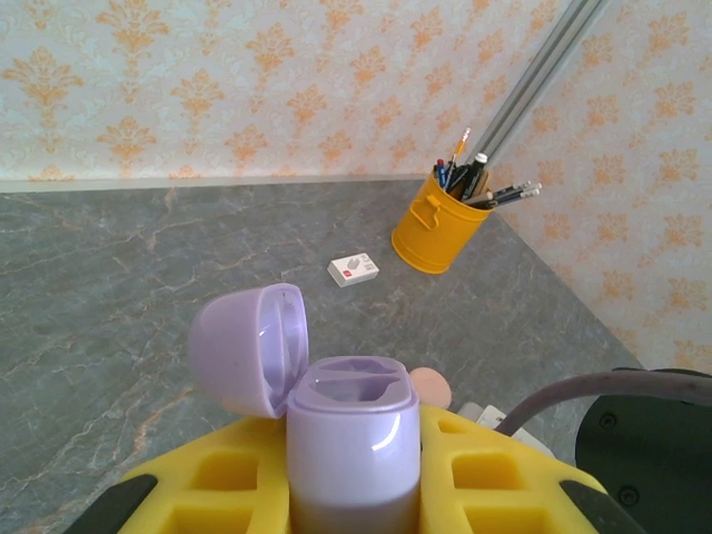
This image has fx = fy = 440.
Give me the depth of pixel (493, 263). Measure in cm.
66.8 centimeters
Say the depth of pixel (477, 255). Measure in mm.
666 millimeters
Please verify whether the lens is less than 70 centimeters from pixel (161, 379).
yep
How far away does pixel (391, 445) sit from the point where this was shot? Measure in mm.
63 millimeters
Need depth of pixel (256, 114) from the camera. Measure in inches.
21.3 inches
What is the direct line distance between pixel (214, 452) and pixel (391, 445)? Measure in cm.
3.0 centimeters
